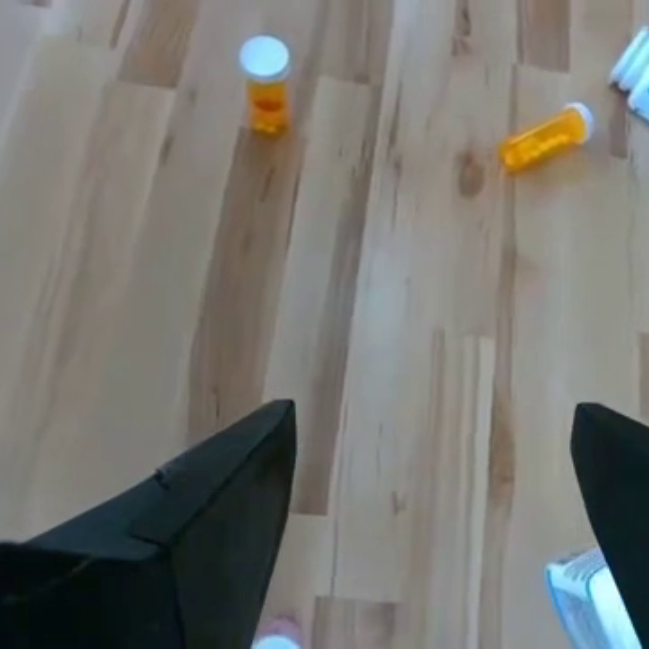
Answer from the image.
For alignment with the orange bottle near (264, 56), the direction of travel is left.
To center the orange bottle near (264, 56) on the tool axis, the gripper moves 0.08 m left and 0.09 m up.
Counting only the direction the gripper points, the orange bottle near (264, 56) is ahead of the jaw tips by 0.25 m.
